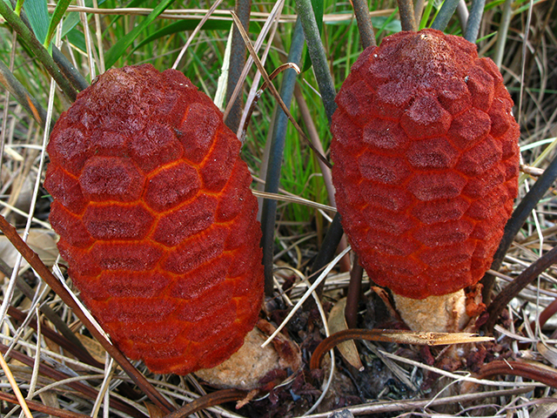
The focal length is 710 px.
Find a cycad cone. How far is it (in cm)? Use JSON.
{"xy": [157, 219], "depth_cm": 26.5}
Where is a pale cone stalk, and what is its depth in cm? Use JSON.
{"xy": [434, 313], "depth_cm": 33.0}
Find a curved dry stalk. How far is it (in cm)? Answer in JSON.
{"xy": [392, 338], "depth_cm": 30.7}
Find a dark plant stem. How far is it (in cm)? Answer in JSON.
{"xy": [277, 158], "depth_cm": 35.8}
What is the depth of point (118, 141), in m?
0.260
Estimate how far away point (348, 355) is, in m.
0.352
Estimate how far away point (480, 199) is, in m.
0.272
